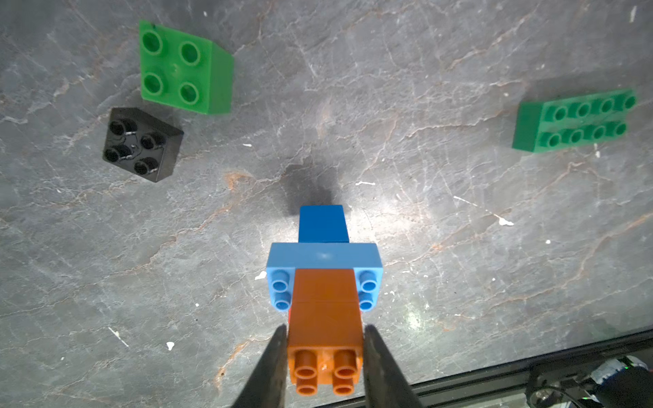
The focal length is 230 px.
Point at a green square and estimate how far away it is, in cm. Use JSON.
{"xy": [184, 67], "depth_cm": 10.9}
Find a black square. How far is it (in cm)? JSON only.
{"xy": [141, 145], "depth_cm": 13.4}
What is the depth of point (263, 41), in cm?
14.1
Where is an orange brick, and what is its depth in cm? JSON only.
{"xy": [325, 310], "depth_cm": 10.2}
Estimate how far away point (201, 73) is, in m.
0.111
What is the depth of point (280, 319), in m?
0.220
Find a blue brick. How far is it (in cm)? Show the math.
Location: (323, 224)
Opposite edges: (299, 224), (346, 224)
Apparent size = 346 - 299 = 47 px
Real size: about 3.1 cm
Distance from the camera = focal length * real size / apparent size = 230 * 3.1 / 47 = 15.2 cm
